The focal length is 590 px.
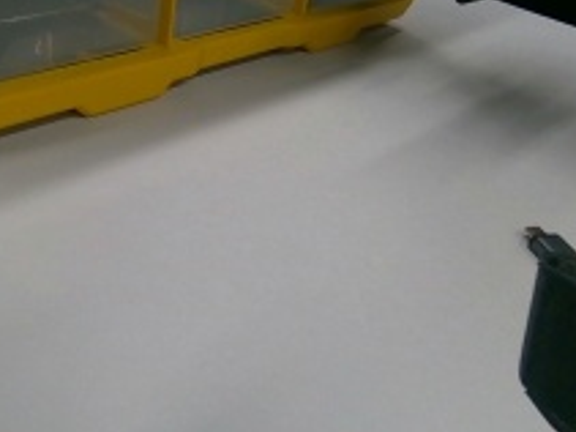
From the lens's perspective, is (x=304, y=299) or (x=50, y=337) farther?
(x=304, y=299)

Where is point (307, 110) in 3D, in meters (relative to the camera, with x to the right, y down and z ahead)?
(0.010, -0.062, 0.361)

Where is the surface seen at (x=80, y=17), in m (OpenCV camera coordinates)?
(-0.102, -0.098, 0.283)

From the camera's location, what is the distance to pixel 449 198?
316 mm

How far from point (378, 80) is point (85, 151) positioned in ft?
0.722

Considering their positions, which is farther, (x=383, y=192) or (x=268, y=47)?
(x=268, y=47)

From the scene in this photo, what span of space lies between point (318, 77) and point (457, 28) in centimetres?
19.8

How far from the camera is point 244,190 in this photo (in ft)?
0.923

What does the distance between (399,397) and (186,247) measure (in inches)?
3.82

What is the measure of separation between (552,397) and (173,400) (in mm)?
117

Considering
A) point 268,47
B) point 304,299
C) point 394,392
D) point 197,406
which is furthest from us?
point 268,47

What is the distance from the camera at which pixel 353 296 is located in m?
0.239

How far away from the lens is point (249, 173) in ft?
0.964

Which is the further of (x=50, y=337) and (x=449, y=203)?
(x=449, y=203)

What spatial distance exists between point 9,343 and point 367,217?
0.556ft

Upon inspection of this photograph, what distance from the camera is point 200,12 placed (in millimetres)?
349

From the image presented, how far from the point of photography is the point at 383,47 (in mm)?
470

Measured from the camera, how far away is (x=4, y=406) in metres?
0.162

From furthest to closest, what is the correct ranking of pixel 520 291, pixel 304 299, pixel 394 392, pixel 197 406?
1. pixel 520 291
2. pixel 304 299
3. pixel 394 392
4. pixel 197 406

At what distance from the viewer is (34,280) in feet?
0.667

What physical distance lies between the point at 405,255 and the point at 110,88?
16.8 cm

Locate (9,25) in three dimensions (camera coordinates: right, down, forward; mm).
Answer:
(-126, -87, 254)

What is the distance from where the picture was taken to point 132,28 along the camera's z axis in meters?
0.313
